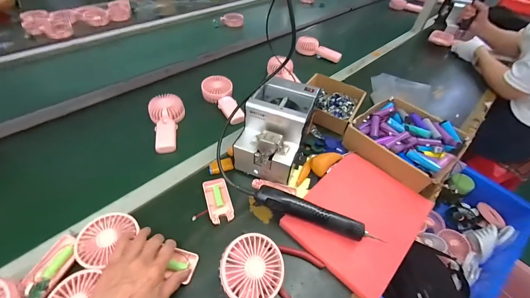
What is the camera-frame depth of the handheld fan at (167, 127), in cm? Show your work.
Opposite edges: (162, 94), (173, 152)
Actual size across the line of sight ≈ 15.0 cm
Size in the image = sqrt((173 - 162)^2 + (152 - 94)^2) = 59 px
Focal length ≈ 240 px
Depth = focal length * actual size / size in the image = 240 * 15.0 / 59 = 61.0 cm
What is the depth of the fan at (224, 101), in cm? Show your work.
Opposite edges: (213, 75), (232, 124)
Actual size across the line of sight ≈ 15.3 cm
Size in the image = sqrt((232 - 213)^2 + (124 - 75)^2) = 53 px
Depth = focal length * actual size / size in the image = 240 * 15.3 / 53 = 69.3 cm
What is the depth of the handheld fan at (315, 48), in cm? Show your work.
Opposite edges: (296, 43), (341, 54)
Actual size across the line of sight ≈ 18.3 cm
Size in the image = sqrt((341 - 296)^2 + (54 - 43)^2) = 46 px
Depth = focal length * actual size / size in the image = 240 * 18.3 / 46 = 95.5 cm
